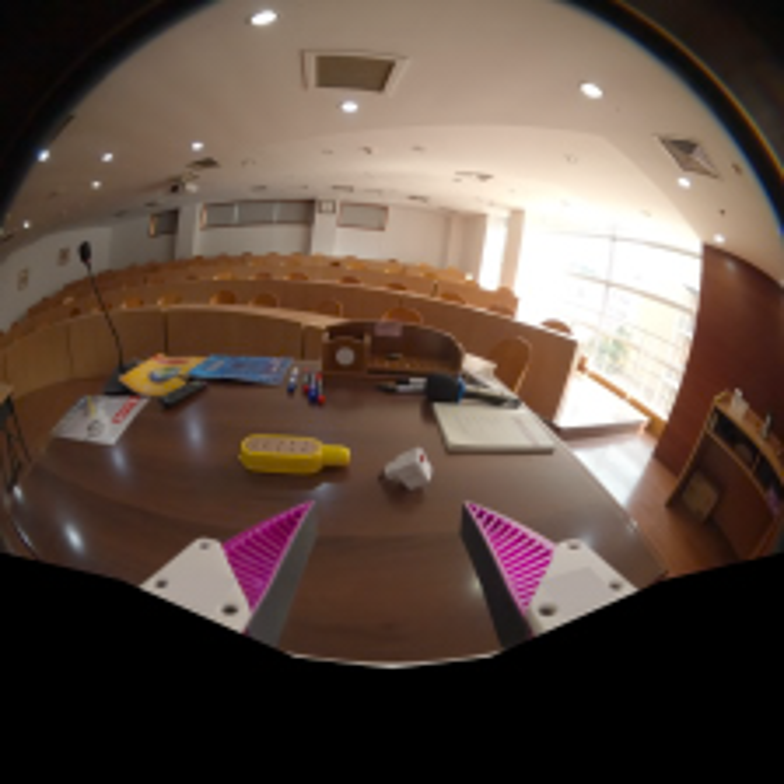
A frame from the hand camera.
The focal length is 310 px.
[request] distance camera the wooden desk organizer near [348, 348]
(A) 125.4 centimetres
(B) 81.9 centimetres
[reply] (B)
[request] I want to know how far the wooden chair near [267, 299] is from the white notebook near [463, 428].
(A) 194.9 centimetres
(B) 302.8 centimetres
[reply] (B)
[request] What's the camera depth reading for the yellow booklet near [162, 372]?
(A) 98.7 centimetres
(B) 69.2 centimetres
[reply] (B)
